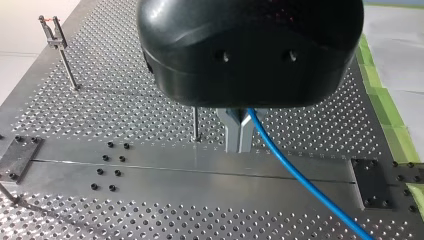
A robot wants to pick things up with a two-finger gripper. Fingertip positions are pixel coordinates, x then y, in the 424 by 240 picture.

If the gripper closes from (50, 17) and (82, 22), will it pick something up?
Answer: No

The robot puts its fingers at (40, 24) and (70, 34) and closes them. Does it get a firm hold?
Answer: Yes

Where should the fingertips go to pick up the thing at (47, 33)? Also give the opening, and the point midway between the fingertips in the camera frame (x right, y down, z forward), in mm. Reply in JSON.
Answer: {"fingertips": [[42, 36], [62, 26]], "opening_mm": 45, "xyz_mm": [-306, -181, 578]}

